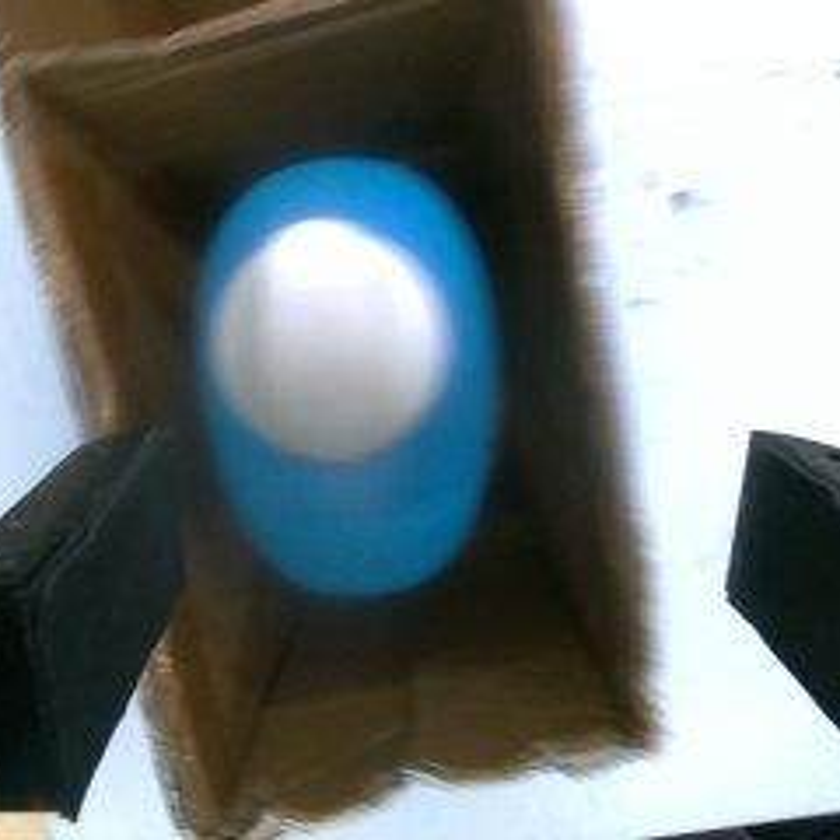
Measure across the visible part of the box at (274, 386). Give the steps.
Real size ≈ 9.6 cm
Opposite edges: (93, 422), (595, 324)
Size in the image = √((595 − 93)² + (422 − 324)²) = 511 px
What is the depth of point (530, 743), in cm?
15.1
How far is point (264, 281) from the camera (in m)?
0.10
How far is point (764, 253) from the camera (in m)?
0.29
